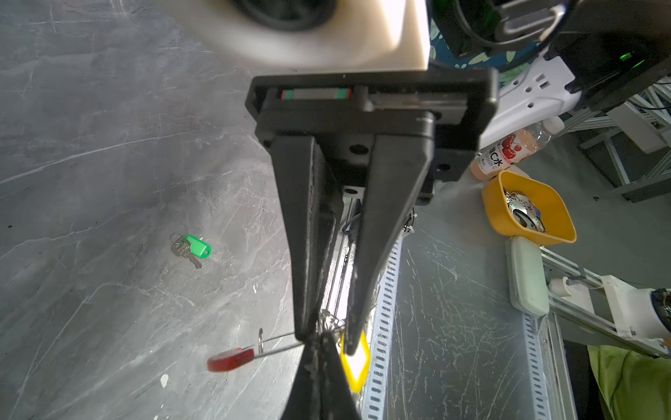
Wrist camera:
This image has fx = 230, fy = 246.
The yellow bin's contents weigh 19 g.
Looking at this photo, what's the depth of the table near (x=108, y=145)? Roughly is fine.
38 cm or so.
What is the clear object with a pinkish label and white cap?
a plastic bottle
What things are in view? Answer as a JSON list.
["gripper", "table", "green-tagged key", "red tag", "yellow tag", "yellow bin", "bottle", "perforated metal strip"]
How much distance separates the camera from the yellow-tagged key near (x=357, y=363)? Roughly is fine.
The camera is 20 cm from the yellow-tagged key near (x=357, y=363).
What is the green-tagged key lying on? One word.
table
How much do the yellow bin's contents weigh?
19 g
